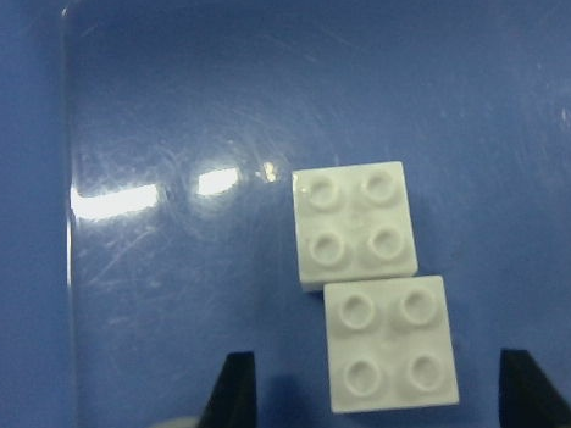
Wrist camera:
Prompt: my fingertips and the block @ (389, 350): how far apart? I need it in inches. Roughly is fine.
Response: 1

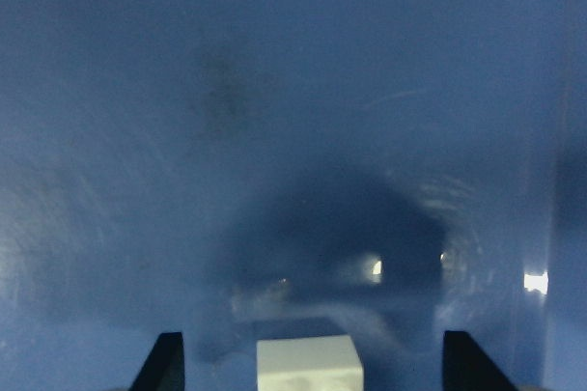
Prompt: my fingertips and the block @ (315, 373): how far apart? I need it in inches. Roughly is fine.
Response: 1

